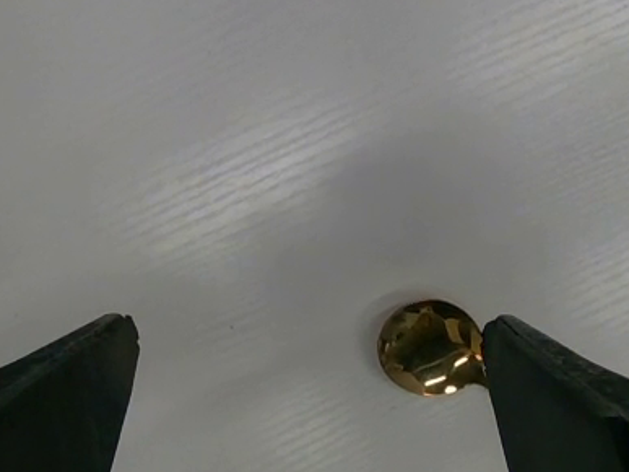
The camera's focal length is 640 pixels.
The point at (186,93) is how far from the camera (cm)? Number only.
25.5
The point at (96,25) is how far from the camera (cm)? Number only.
25.4
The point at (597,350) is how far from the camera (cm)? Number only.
25.8
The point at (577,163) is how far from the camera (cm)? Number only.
25.1
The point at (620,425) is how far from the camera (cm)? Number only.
7.9
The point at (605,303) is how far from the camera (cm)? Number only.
25.6
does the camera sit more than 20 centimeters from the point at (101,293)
Yes
